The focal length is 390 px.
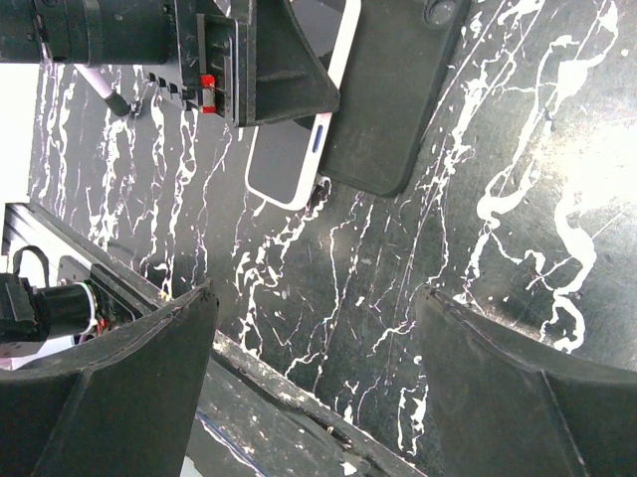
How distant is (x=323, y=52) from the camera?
28.5cm

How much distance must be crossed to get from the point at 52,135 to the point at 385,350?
563mm

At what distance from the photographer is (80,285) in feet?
1.573

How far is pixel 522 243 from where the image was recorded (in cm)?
21.7

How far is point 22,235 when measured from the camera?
0.635 metres

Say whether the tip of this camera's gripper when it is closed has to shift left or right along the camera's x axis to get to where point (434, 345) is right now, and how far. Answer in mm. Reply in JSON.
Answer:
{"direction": "right", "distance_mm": 38}

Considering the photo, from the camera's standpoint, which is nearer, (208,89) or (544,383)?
(544,383)

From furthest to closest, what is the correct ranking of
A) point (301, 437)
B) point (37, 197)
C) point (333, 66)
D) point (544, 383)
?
1. point (37, 197)
2. point (301, 437)
3. point (333, 66)
4. point (544, 383)

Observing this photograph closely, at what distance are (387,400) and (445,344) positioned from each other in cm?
17.5

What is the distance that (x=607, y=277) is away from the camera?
195 millimetres

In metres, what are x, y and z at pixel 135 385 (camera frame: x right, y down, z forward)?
(-0.039, 0.030, 0.082)

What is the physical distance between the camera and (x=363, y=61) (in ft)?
0.868

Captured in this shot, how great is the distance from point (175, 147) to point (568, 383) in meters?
0.396

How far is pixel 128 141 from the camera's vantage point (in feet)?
1.445

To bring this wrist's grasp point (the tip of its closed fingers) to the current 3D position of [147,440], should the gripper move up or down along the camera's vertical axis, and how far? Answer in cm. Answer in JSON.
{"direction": "down", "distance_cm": 2.6}

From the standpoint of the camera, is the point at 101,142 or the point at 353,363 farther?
the point at 101,142

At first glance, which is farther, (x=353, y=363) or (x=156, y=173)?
(x=156, y=173)

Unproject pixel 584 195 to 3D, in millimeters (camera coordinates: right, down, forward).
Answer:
(137, -24, 199)

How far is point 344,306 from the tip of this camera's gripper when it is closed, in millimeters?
140

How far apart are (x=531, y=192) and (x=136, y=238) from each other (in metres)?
0.393

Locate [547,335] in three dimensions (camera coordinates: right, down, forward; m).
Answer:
(0.125, 0.051, 0.212)

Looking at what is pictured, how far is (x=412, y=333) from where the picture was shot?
25.6cm

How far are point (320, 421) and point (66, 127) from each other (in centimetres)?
50.9

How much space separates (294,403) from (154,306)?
0.204 meters

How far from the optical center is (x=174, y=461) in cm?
10.6

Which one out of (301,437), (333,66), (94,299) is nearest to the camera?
(333,66)

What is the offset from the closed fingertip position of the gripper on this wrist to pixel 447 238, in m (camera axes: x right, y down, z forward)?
(0.081, -0.022, 0.092)
